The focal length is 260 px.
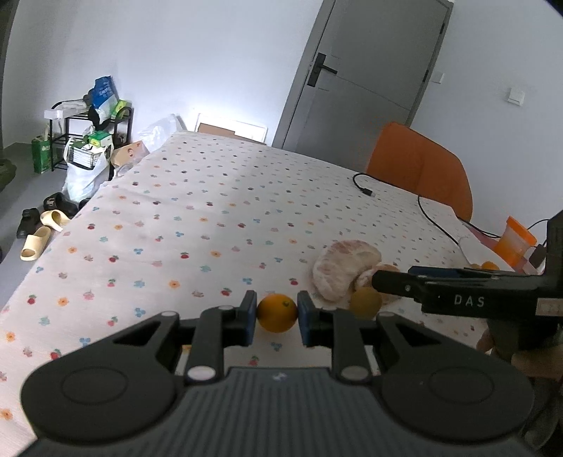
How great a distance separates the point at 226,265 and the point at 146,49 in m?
1.791

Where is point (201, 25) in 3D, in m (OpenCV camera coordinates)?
(-0.486, -1.298, 1.184)

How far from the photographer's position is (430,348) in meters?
0.064

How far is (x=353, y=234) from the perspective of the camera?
314mm

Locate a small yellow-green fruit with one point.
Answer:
(366, 302)

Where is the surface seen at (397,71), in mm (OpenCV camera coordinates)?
(792, -1110, 1395)

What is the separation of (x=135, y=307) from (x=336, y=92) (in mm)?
1711

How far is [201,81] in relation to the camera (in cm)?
140.0

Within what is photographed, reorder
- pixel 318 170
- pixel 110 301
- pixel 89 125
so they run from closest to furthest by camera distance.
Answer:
pixel 110 301 < pixel 318 170 < pixel 89 125

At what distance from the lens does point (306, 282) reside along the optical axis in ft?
0.710

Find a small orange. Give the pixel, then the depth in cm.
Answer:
(277, 313), 13.5 cm

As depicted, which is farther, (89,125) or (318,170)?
(89,125)

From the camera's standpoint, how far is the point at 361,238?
311 mm

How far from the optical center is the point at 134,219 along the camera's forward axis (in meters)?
0.210

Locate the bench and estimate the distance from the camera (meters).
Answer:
(211, 211), 0.260 meters

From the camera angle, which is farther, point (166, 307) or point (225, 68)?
point (225, 68)

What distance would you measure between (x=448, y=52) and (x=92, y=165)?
2365mm

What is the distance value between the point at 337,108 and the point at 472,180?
3.131 feet

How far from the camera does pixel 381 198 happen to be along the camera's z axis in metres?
0.468

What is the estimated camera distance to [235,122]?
1.564 m
